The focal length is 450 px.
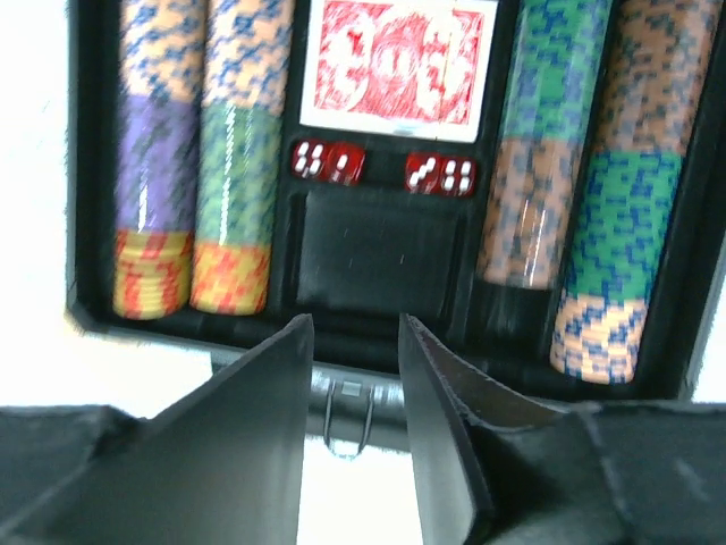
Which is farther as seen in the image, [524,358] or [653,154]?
[524,358]

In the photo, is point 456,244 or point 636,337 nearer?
point 636,337

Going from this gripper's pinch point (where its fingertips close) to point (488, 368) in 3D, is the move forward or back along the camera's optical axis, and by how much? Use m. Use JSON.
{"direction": "forward", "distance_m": 0.076}

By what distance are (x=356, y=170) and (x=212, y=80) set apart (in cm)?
8.2

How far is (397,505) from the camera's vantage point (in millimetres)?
289

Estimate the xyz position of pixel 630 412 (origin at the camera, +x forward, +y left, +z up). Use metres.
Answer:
(0.034, -0.021, -0.011)

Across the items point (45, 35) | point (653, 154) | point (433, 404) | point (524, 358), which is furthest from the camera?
point (45, 35)

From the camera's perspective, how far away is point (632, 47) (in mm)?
196

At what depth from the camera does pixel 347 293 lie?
0.26 meters

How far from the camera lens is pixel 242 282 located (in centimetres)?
23.0

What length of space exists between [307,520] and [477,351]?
6.75 inches

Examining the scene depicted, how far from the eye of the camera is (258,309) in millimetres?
241

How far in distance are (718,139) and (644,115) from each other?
0.04 metres

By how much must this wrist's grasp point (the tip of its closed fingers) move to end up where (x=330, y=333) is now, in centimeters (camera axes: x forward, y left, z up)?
(8.8, 1.4, -1.4)

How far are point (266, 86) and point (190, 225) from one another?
84 millimetres

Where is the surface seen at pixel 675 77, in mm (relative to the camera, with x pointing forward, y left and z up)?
(189, -135, 84)

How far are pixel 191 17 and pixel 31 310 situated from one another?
220mm

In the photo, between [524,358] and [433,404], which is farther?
[524,358]

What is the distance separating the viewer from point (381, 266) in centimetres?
25.5

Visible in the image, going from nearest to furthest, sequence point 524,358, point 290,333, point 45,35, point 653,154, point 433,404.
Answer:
1. point 433,404
2. point 290,333
3. point 653,154
4. point 524,358
5. point 45,35

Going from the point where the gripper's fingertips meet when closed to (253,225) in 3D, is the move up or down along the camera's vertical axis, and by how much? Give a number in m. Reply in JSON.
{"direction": "up", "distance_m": 0.042}

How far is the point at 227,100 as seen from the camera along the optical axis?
0.693 feet

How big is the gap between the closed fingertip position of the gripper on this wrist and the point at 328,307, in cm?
11.2

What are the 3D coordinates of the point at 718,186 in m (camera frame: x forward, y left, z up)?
(0.197, -0.160, 0.039)

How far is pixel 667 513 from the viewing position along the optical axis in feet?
0.10

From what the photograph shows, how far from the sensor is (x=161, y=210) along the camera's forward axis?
0.23 metres

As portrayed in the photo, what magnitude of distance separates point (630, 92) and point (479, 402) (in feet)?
0.61
